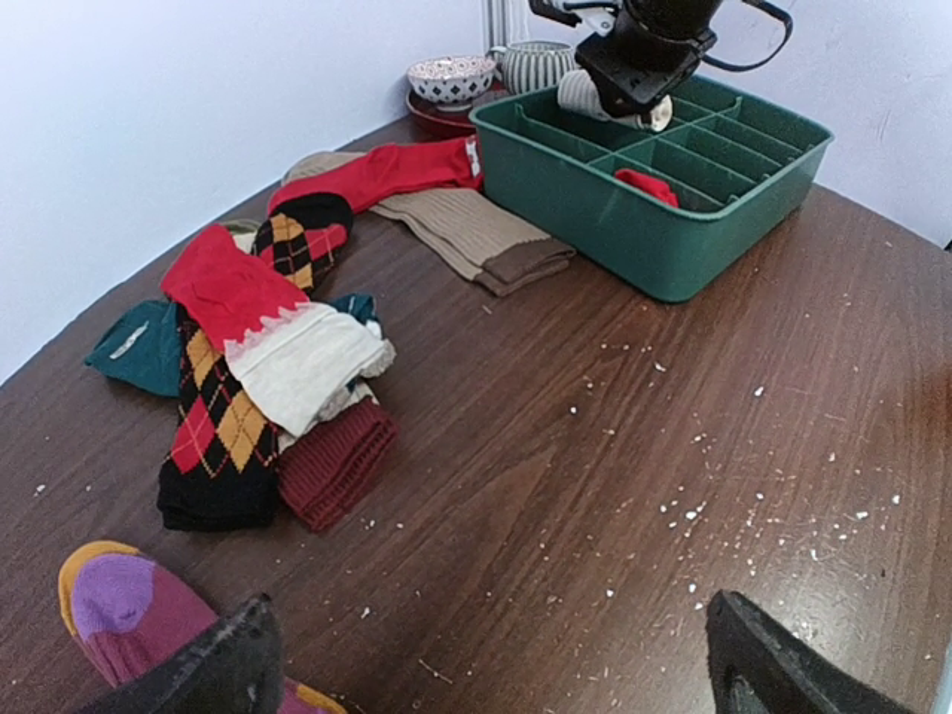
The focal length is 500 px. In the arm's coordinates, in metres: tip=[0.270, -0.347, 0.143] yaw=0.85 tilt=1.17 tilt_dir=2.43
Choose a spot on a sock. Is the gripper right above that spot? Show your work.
Sock: at (130, 613)
Spot straight below the gripper: (507, 690)
Error right in the image ~ -0.198 m
Error up in the image ~ 0.012 m
Image right, in the arm's axes = (cos(yaw), sin(yaw)) = (cos(0.85), sin(0.85)) = (0.660, 0.751)
Image up, in the arm's axes = (-sin(yaw), cos(yaw)) = (-0.751, 0.660)
Move = error right * image right + error up * image up = -0.198 * (0.660, 0.751) + 0.012 * (-0.751, 0.660) = (-0.140, -0.141) m
Goal = tip + move = (0.270, -0.347) + (-0.140, -0.141) = (0.130, -0.488) m
Length of the move = sqrt((-0.140)**2 + (-0.141)**2) = 0.199 m
Lined up (within 0.02 m)? 0.199 >= 0.02, so no
